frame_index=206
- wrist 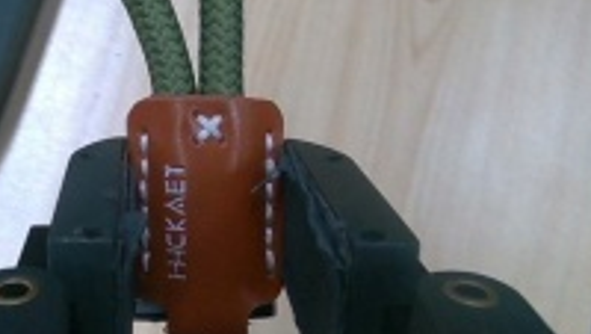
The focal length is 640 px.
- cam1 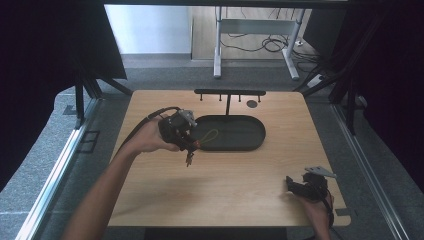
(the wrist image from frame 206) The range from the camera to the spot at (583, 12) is 13.1 inches.
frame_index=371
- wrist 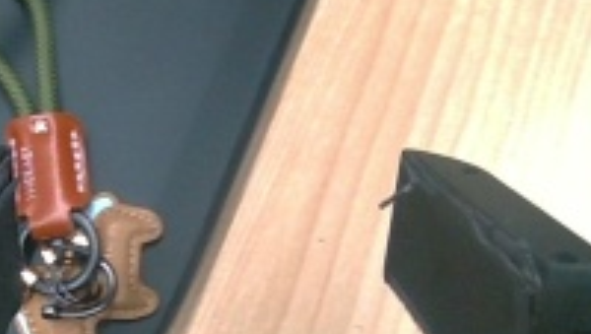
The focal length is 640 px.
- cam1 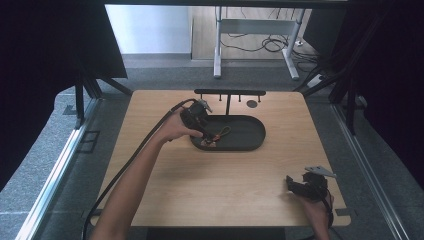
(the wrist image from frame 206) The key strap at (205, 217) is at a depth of 3.6 inches.
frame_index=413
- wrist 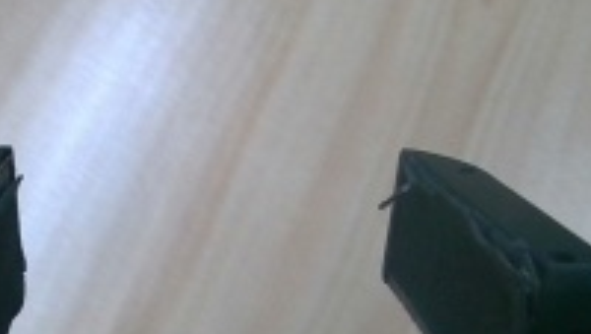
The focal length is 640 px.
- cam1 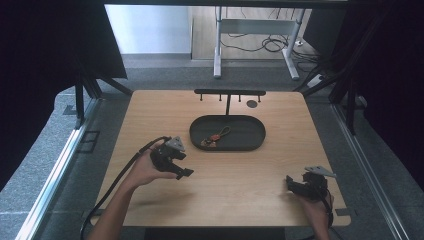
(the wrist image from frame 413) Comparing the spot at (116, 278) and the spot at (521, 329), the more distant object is the spot at (116, 278).
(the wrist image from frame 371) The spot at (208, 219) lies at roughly 8.5 inches from the camera.
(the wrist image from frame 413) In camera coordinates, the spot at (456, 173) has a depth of 4.2 inches.
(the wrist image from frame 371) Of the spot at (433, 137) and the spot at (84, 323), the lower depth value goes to the spot at (84, 323).
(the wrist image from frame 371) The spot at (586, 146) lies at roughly 10.5 inches from the camera.
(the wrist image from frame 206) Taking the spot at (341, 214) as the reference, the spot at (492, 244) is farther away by 8.4 inches.
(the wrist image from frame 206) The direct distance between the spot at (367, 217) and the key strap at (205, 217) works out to 0.9 inches.
